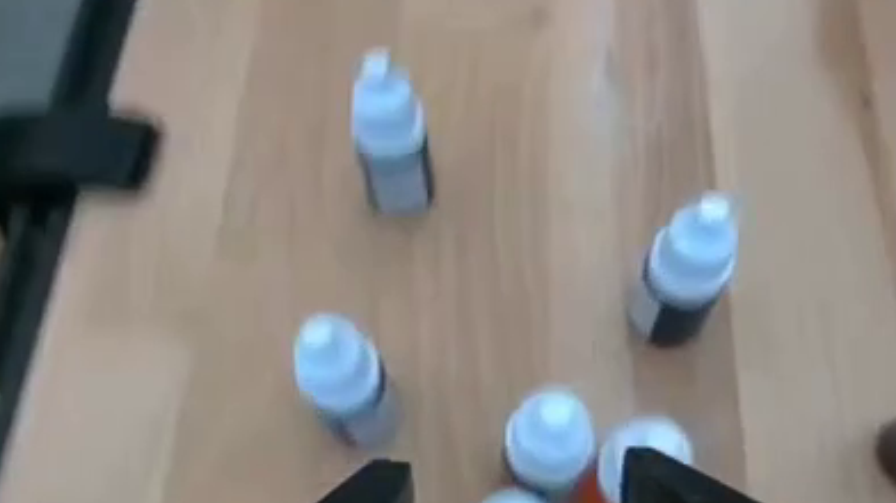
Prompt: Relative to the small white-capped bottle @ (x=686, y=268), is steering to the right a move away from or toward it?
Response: toward

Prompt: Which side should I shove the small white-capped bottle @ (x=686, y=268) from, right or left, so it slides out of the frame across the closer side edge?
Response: left

